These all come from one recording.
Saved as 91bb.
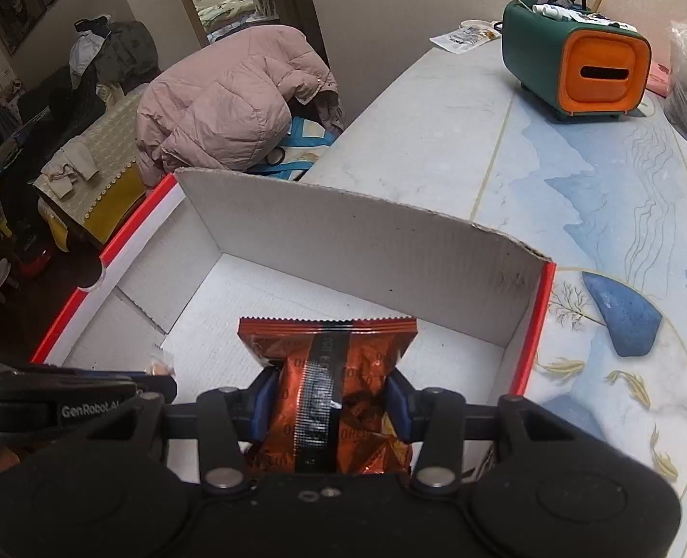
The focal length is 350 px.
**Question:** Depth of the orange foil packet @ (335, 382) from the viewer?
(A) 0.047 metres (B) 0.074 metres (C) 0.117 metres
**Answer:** C

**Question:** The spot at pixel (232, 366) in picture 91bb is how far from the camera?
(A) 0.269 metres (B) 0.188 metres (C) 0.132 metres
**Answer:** A

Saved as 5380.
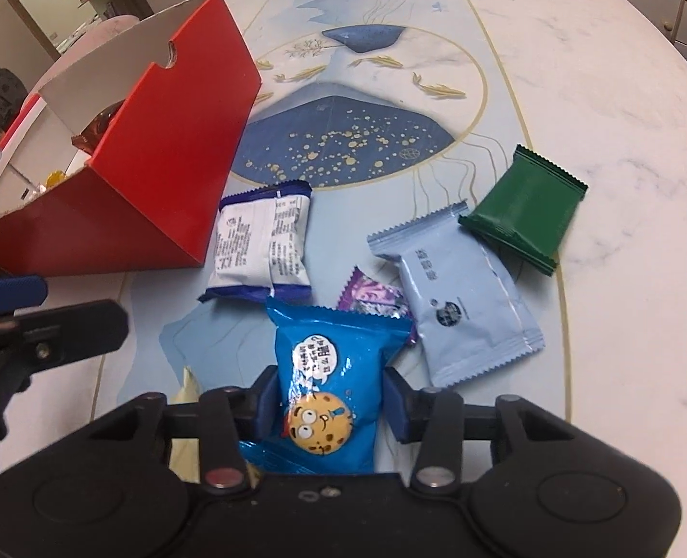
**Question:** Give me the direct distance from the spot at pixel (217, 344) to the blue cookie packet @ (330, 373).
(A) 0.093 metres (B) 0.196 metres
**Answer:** A

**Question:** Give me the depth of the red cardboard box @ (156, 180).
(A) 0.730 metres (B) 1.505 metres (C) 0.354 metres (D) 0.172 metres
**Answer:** D

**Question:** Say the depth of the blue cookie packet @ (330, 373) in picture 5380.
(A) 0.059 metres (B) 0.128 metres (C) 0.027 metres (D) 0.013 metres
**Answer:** B

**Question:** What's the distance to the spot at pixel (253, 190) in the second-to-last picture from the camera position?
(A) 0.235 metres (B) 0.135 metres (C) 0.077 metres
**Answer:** A

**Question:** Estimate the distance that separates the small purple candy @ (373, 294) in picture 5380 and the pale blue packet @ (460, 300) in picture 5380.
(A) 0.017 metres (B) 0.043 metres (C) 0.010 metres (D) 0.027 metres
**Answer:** B

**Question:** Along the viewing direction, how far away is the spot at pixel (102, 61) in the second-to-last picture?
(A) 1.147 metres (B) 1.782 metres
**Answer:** A

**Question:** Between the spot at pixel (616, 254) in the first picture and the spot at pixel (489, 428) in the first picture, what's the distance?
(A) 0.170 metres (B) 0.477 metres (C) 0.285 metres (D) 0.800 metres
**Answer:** C

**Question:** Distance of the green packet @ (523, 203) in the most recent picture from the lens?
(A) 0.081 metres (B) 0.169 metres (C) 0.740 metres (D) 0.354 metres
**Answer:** B

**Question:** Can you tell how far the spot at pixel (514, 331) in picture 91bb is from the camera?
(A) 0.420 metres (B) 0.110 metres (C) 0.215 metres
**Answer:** C

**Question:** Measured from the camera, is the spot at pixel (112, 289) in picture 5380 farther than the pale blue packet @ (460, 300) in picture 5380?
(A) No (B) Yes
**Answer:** B

